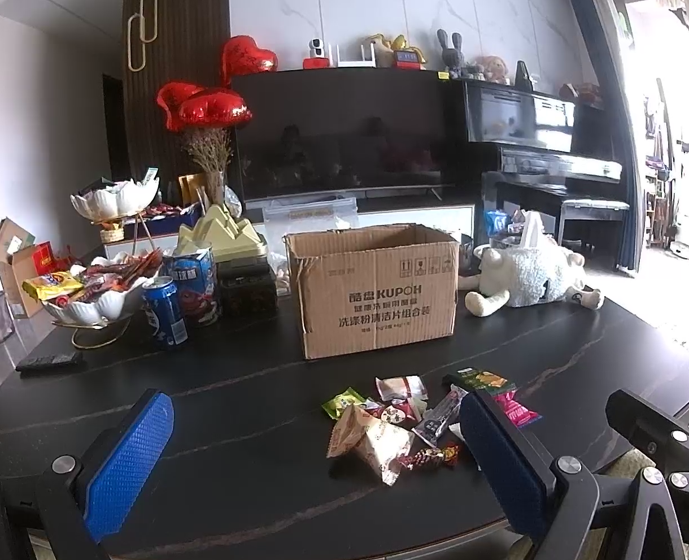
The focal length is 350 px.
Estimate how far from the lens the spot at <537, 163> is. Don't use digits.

Five feet.

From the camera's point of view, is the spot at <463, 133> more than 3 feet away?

Yes.

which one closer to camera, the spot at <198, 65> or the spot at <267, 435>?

The spot at <267, 435>.

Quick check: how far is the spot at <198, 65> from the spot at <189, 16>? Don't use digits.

One foot.

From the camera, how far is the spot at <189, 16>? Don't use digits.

Five feet.

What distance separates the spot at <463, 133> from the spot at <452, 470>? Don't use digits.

Six feet.

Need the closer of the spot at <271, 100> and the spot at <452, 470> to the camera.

The spot at <452, 470>.

